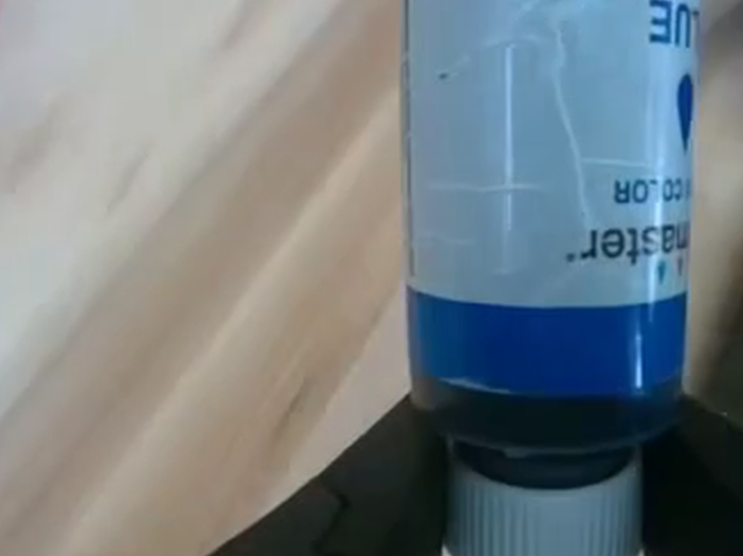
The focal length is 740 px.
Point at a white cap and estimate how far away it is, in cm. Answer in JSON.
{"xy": [545, 541], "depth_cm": 8.1}
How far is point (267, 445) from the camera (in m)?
0.233
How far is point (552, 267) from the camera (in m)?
0.073
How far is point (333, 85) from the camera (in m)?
0.276
